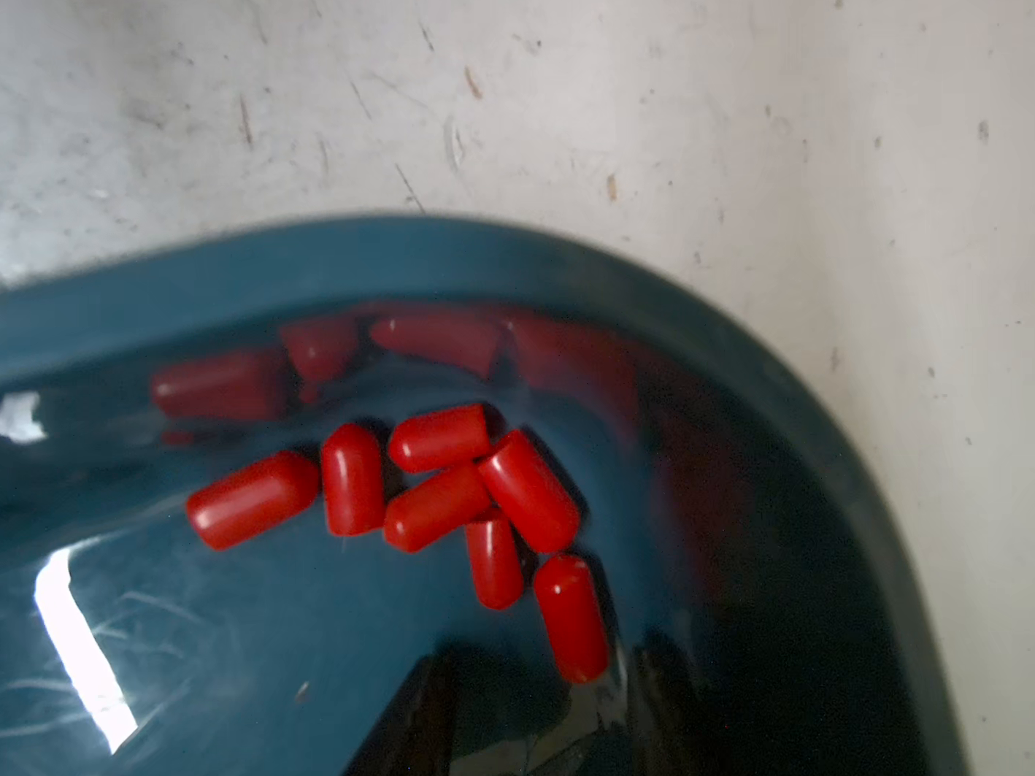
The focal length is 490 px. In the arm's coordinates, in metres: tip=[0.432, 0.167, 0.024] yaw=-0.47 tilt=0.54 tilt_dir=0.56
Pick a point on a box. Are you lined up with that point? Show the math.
Box: pixel (244, 678)
Going straight down, the gripper lands at: (519, 669)
Gap right in the image ≈ -0.051 m
Gap up in the image ≈ 0.003 m
Image right, in the arm's axes = (cos(yaw), sin(yaw)) = (cos(-0.47), sin(-0.47)) = (0.892, -0.453)
Image up, in the arm's axes = (-sin(yaw), cos(yaw)) = (0.453, 0.892)
Move = gap right · image right + gap up · image up = -0.051 · (0.892, -0.453) + 0.003 · (0.453, 0.892) = (-0.044, 0.026) m
New position = tip + move = (0.432, 0.167) + (-0.044, 0.026) = (0.388, 0.193) m
Distance to move = √((-0.044)² + 0.026²) = 0.051 m
Lined up (within 0.02 m)? 0.051 ≥ 0.02, so no
